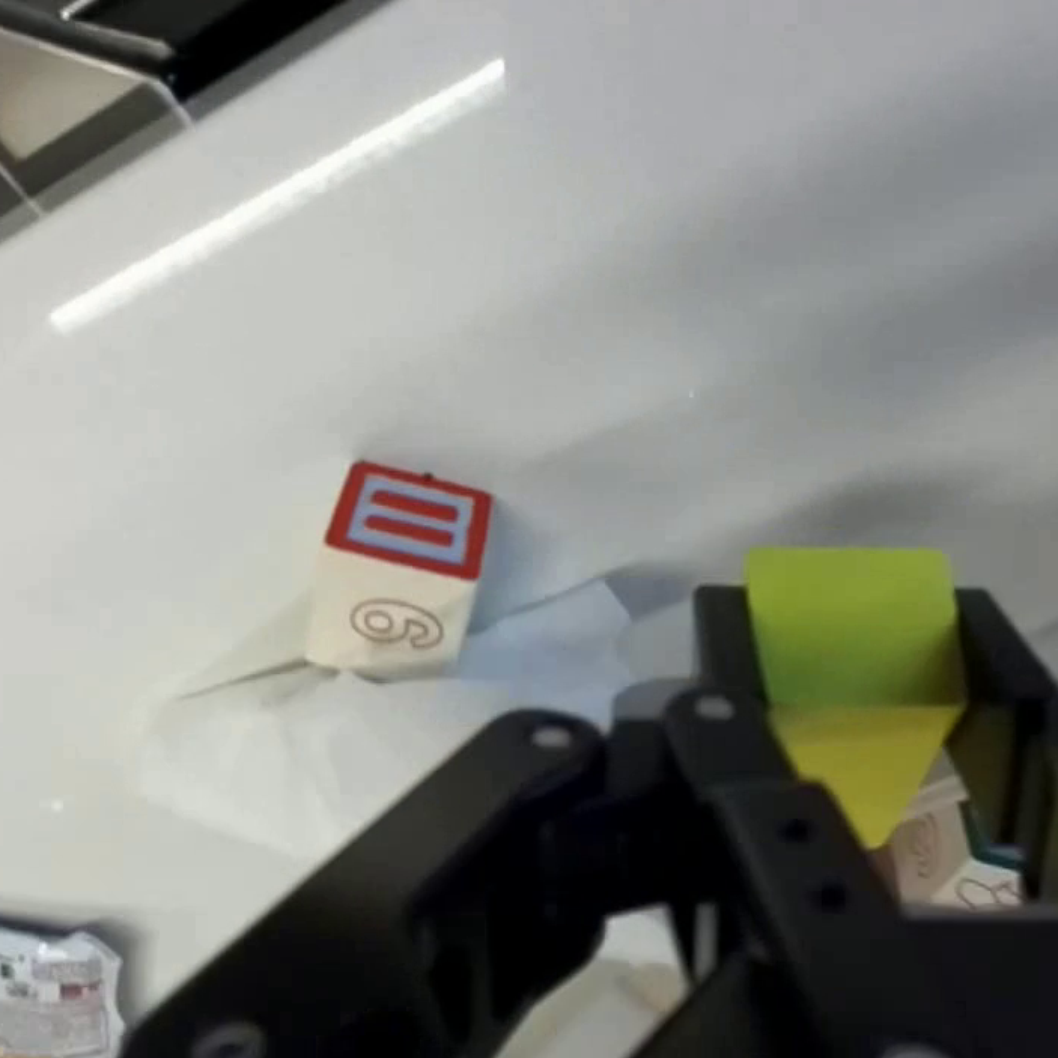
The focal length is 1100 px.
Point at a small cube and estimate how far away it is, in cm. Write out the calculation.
Location: (398, 566)
Opposite edges: (374, 677), (419, 474)
Size in the image = √((419 - 374)² + (677 - 474)²) = 208 px
Real size ≈ 4.1 cm
Distance = focal length × real size / size in the image = 1100 × 4.1 / 208 = 21.7 cm
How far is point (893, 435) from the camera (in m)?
0.220
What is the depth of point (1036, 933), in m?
0.093
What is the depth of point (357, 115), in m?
0.181
